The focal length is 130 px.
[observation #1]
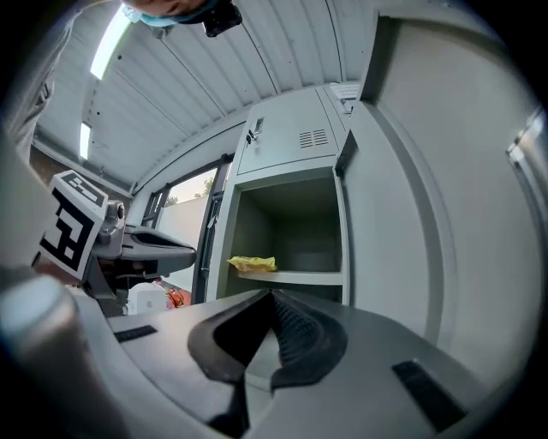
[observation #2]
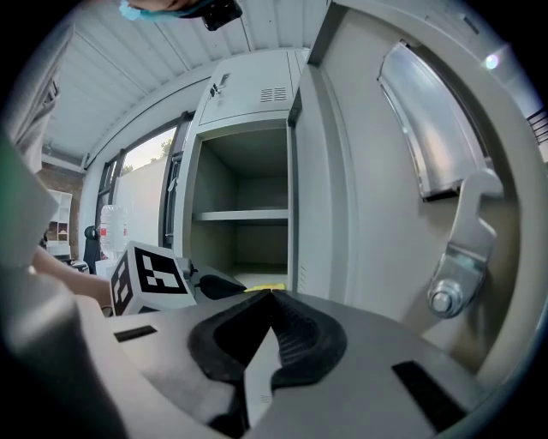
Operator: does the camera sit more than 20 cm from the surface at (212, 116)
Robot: yes
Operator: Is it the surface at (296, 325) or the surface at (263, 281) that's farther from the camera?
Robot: the surface at (263, 281)
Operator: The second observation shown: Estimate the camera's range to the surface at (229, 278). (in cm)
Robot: 21.2 cm
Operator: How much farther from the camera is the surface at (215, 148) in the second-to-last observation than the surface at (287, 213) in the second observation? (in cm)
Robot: 132.8 cm
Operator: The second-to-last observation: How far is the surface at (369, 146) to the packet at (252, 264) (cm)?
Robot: 27.8 cm
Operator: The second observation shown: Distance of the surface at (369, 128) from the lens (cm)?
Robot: 6.8 cm
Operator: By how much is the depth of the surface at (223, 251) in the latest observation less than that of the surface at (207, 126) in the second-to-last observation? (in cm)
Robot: 102.0 cm
